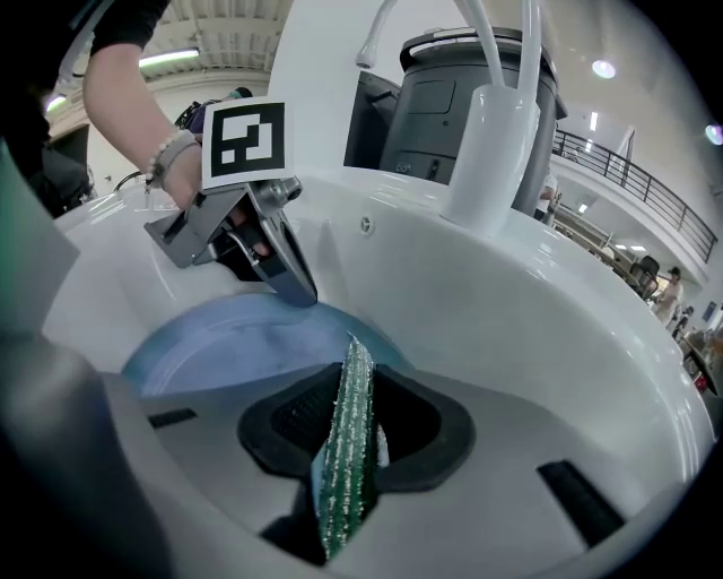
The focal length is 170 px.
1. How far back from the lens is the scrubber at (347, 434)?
66 mm.
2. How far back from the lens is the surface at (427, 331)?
139 mm.
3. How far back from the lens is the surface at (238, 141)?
76 mm.
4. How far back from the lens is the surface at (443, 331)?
126 mm.
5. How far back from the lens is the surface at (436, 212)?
145 mm.
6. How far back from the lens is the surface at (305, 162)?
405 mm.
